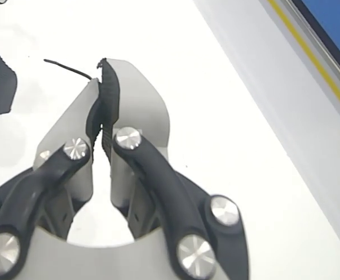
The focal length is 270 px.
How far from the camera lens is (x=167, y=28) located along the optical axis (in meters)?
0.459

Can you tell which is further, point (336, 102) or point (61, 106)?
point (336, 102)

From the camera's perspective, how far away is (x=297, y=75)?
6.263ft

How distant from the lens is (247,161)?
1.559 ft

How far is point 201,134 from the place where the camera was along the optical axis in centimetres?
43.5

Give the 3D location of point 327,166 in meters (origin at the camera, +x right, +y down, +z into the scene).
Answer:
(0.868, 0.105, 1.798)

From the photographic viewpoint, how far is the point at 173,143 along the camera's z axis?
0.402 meters

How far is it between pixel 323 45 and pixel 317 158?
0.956m

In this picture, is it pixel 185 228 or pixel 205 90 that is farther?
pixel 205 90

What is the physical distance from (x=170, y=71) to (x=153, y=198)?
0.381m

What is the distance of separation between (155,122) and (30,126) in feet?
0.789

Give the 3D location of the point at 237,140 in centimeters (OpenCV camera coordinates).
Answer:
(10.7, -0.7, 47.6)

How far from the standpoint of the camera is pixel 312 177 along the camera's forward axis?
5.604 feet

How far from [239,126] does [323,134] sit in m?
1.586

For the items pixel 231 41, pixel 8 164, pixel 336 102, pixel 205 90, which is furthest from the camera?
pixel 336 102

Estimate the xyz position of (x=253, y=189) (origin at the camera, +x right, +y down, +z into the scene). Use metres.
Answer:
(0.122, 0.067, 0.466)

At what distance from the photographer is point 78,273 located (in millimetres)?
63

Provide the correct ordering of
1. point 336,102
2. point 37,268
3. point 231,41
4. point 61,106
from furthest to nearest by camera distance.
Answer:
1. point 336,102
2. point 231,41
3. point 61,106
4. point 37,268

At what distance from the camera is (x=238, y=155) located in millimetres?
467

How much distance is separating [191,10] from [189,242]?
1.746ft

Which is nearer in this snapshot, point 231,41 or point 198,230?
point 198,230

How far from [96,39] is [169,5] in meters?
0.198

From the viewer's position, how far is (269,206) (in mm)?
474
